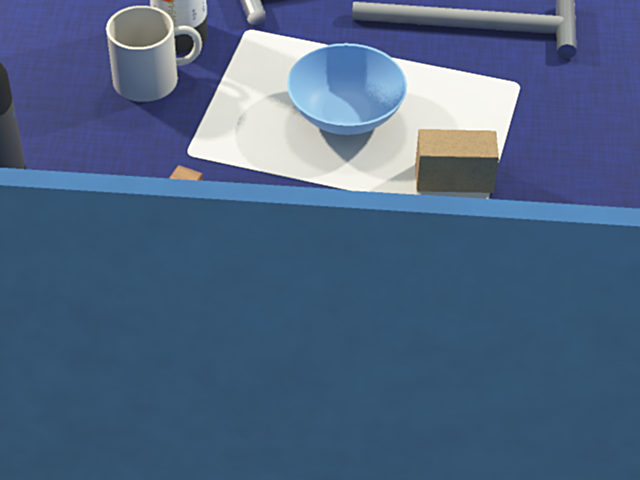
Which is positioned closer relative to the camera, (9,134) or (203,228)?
(203,228)

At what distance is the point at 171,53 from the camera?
1926 millimetres

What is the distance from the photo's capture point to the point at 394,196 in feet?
4.004

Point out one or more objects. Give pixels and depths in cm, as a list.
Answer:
- mug (149, 63): 190.5 cm
- hammer (480, 20): 204.5 cm

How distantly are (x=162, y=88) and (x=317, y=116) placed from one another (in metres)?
0.212

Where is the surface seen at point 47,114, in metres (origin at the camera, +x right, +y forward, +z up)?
(-0.362, 1.934, 0.167)

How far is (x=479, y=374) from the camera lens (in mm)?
1371

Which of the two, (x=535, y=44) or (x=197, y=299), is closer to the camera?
(x=197, y=299)

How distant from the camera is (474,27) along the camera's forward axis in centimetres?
205.3

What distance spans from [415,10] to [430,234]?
2.892 feet

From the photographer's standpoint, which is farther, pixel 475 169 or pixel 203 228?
pixel 475 169

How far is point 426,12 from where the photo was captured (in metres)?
2.048

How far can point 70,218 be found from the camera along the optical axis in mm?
1247

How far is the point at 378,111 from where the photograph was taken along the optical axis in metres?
1.937

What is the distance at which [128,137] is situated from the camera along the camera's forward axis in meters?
1.908

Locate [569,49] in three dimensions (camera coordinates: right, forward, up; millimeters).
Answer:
(345, 2011, 263)

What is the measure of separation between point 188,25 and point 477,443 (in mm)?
801

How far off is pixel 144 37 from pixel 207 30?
102 mm
